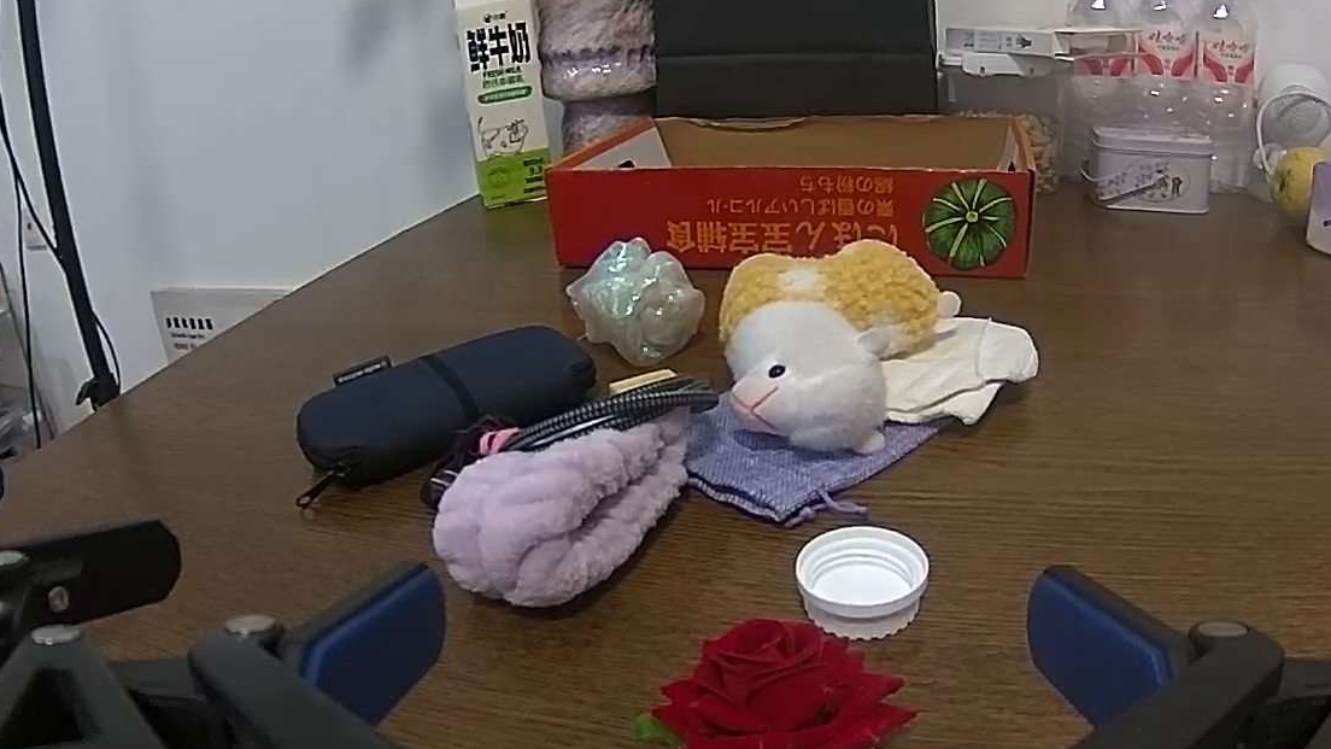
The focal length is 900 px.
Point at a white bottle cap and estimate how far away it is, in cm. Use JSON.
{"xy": [860, 575], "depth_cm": 26.9}
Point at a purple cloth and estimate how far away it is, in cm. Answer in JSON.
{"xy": [539, 526], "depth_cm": 26.4}
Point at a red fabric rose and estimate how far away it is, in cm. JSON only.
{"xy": [780, 701], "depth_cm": 20.3}
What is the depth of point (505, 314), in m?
0.55
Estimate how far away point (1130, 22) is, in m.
0.75
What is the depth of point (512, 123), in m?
0.81
